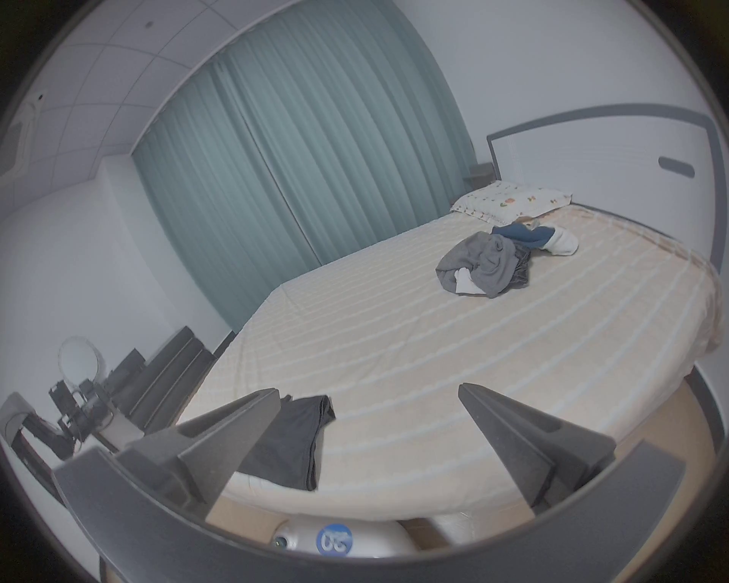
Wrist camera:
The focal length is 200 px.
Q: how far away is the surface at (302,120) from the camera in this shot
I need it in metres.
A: about 1.268 metres
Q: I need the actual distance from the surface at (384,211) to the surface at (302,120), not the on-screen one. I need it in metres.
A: about 1.070 metres
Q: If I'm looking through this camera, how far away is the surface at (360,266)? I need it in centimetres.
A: about 116.8 centimetres
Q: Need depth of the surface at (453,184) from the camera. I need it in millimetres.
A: about 1515 millimetres
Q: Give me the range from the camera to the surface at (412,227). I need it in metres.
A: about 1.695 metres
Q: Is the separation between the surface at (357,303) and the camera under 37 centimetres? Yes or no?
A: no
